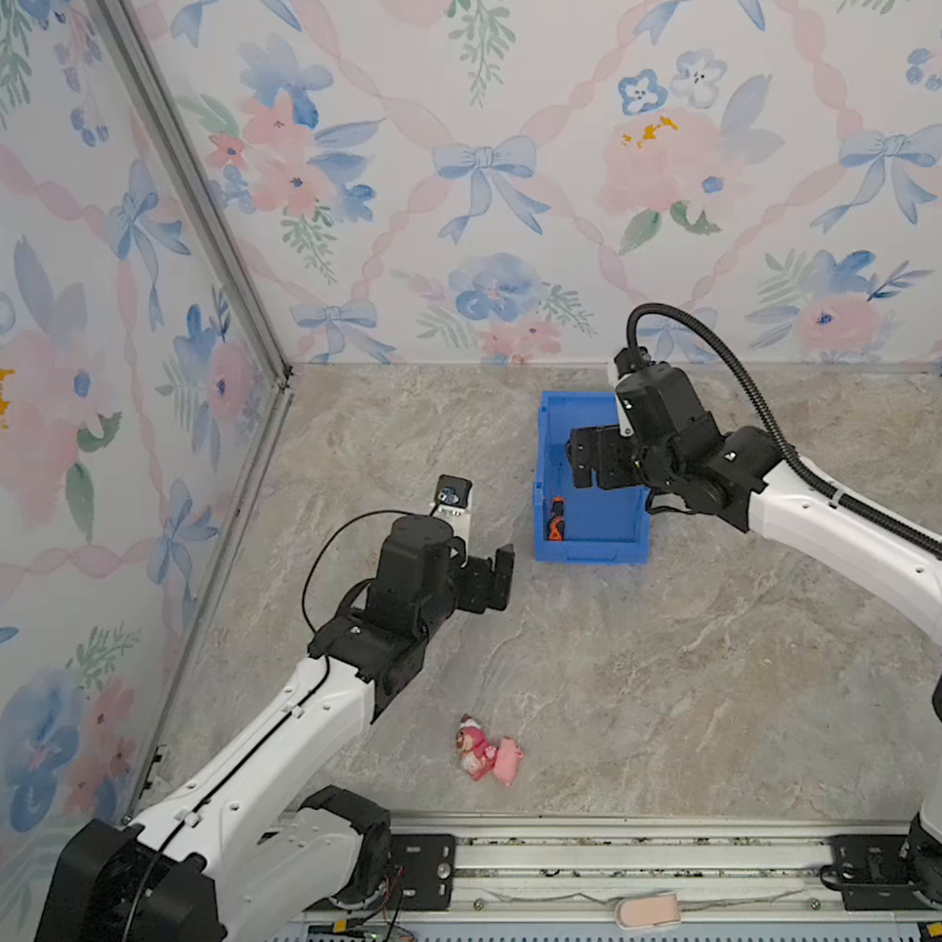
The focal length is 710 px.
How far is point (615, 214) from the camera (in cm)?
103.9
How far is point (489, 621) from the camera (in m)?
0.941
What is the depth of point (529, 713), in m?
0.867
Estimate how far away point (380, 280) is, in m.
1.125
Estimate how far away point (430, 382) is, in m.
1.211
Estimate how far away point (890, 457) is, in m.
1.110
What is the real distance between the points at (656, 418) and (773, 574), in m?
0.445
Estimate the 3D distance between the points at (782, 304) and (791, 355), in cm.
11.7
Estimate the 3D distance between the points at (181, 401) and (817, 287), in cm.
96.2
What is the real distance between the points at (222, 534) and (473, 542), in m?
0.397
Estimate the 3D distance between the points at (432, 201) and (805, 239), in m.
0.554
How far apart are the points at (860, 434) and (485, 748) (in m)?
0.742
